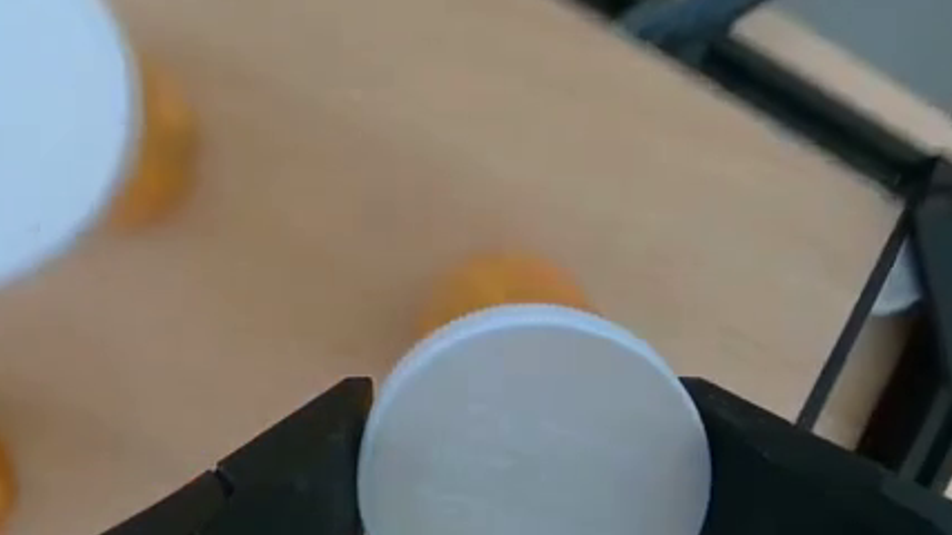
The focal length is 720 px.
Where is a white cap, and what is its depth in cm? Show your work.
Pixel: (536, 455)
Endpoints: (360, 472), (710, 472)
Apparent size = 710 - 360 = 350 px
Actual size ≈ 4.4 cm
Distance = focal length · actual size / apparent size = 720 · 4.4 / 350 = 9.1 cm
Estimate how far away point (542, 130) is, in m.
0.167
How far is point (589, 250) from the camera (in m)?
0.172
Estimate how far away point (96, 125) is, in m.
0.087
